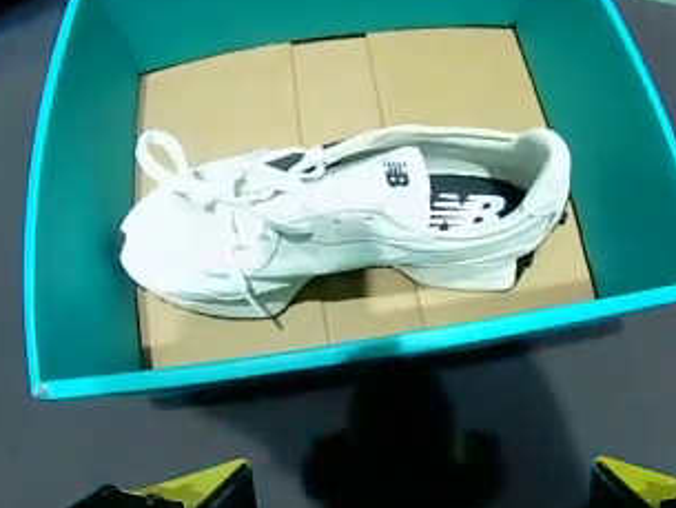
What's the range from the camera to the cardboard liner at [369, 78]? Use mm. The cardboard liner at [369, 78] sits about 383 millimeters away.
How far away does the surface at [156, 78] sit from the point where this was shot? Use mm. The depth is 392 millimeters.
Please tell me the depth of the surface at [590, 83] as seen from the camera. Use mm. Its depth is about 290 millimeters.
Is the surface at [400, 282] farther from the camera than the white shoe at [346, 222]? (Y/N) Y
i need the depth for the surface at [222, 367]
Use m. I'd estimate 0.193 meters.
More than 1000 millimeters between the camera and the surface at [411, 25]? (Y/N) N
